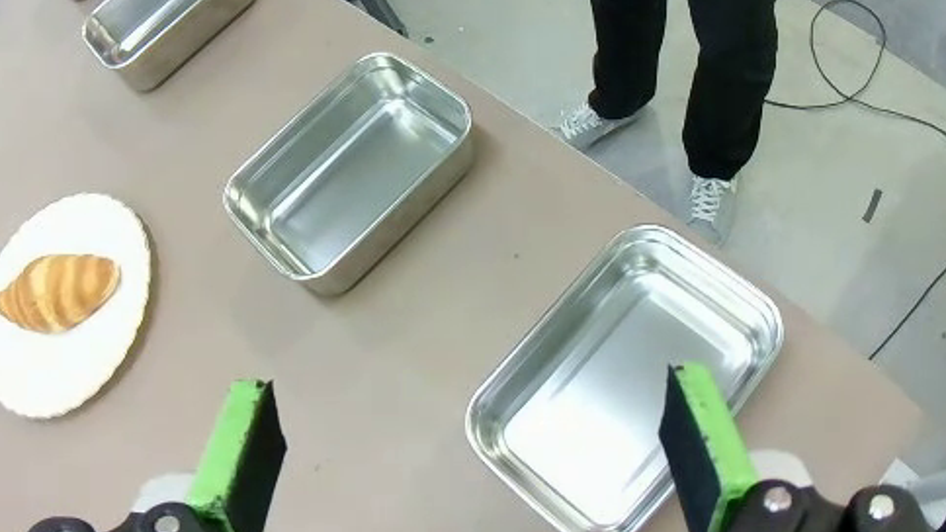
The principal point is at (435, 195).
[request] In centimeters, what is the displacement from the camera's optical center to the bread? Use the axes x right, y up, z forward.
[reply] (-33.7, -8.4, 56.6)
